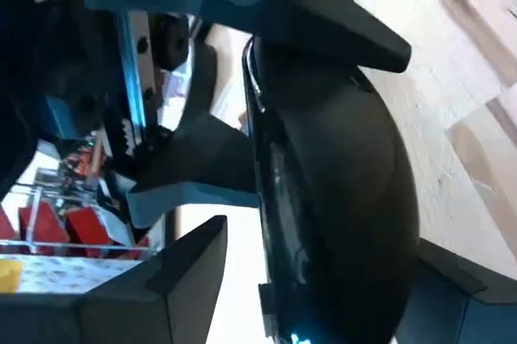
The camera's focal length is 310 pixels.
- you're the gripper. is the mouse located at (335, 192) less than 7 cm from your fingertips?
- yes
